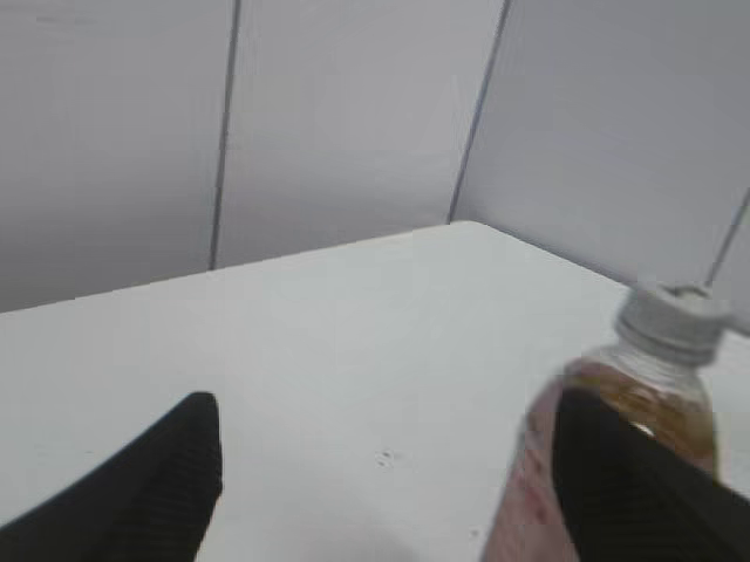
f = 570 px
### teleop check: sideways distance from claw to the bottle located at <533, 470>? Use a full sentence.
In the left-right direction, the bottle located at <533, 470> is displaced from the claw by 1.9 inches to the right.

### what's the forward distance to the bottle located at <533, 470> from the fingertips along the gripper's axis
Use a full sentence.
In the gripper's forward direction, the gap from the tips to the bottle located at <533, 470> measures 2.0 inches.

